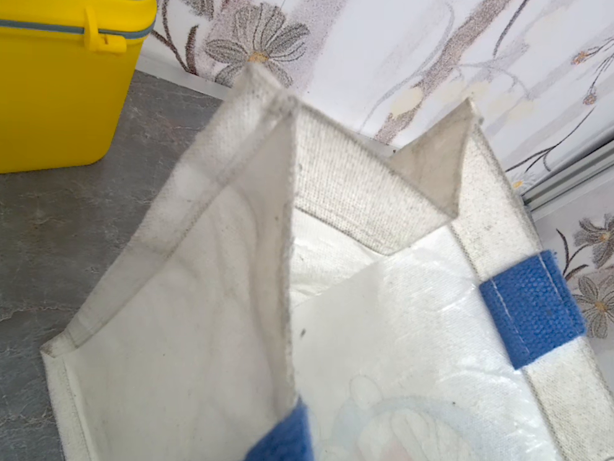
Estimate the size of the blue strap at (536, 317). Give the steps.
Real size ≈ 3.9 cm
Endpoints: (512, 266), (551, 349)
Size in the image = √((551 - 512)² + (349 - 266)²) = 92 px
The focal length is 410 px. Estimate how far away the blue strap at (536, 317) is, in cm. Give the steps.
Depth = focal length × real size / size in the image = 410 × 3.9 / 92 = 17.4 cm
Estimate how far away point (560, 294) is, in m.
0.184
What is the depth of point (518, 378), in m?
0.194
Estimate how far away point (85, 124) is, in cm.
25.0
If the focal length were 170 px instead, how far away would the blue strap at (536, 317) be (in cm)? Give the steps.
Depth = focal length × real size / size in the image = 170 × 3.9 / 92 = 7.2 cm
